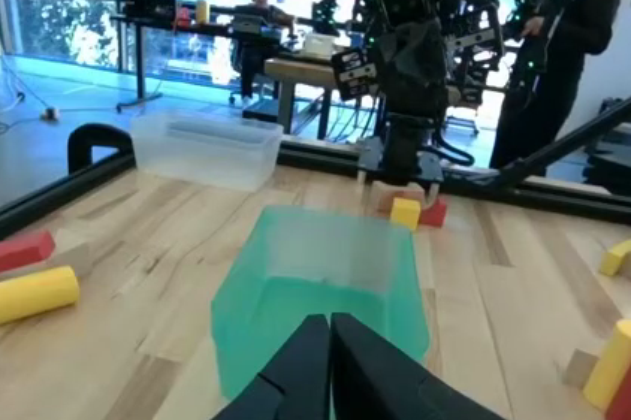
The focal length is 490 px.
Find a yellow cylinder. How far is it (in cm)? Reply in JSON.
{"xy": [17, 298], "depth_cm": 34.1}
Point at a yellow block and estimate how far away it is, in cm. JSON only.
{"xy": [622, 349], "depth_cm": 31.5}
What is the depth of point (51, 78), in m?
5.02
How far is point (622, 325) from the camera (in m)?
0.32
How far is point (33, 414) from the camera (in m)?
0.28
